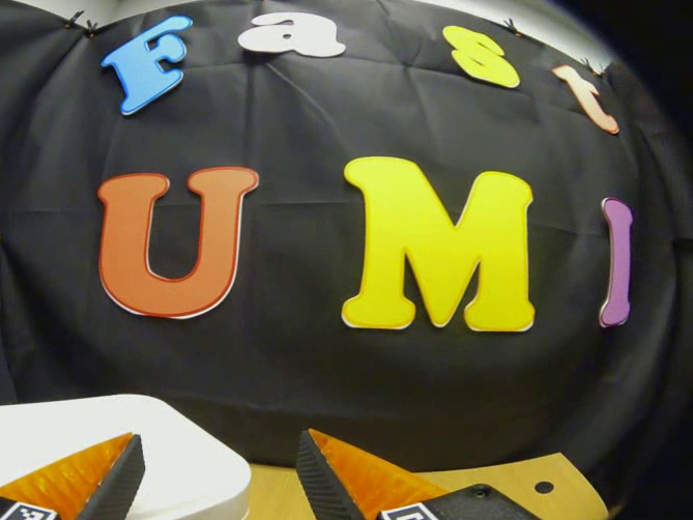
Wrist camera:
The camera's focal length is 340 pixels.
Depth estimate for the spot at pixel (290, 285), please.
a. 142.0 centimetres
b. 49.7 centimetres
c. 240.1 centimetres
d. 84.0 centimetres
b. 49.7 centimetres

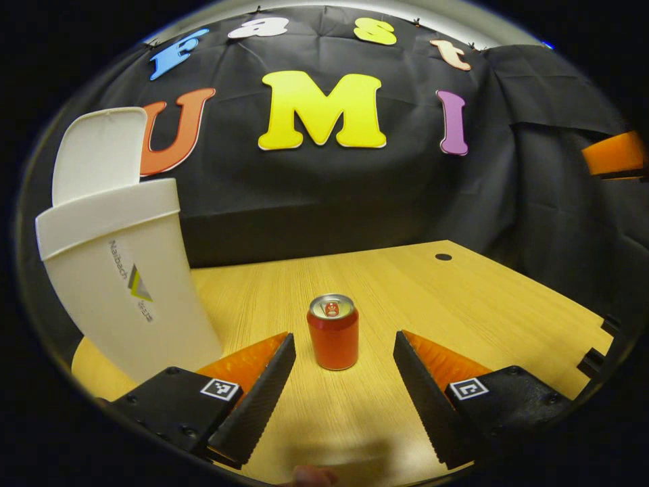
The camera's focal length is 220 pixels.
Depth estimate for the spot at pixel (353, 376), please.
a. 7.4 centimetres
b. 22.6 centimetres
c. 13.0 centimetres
b. 22.6 centimetres

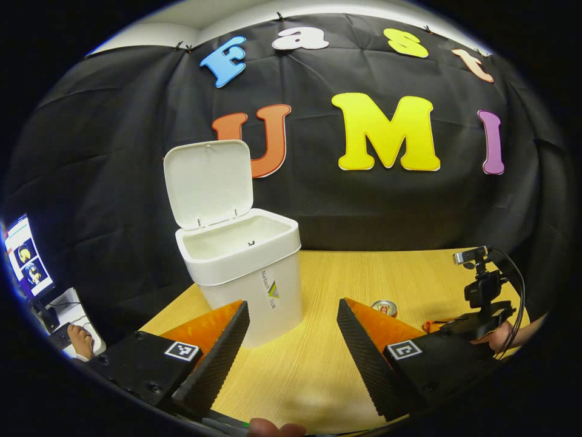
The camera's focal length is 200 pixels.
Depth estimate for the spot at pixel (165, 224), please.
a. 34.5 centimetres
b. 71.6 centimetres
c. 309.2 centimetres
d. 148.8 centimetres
b. 71.6 centimetres

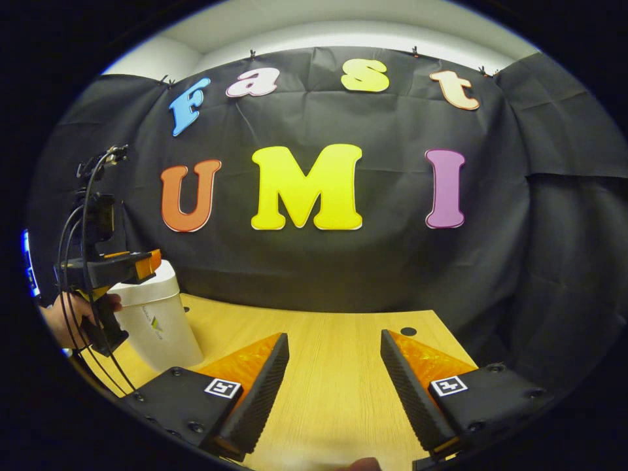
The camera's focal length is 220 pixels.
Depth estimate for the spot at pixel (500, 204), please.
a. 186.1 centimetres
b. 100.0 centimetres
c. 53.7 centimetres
c. 53.7 centimetres

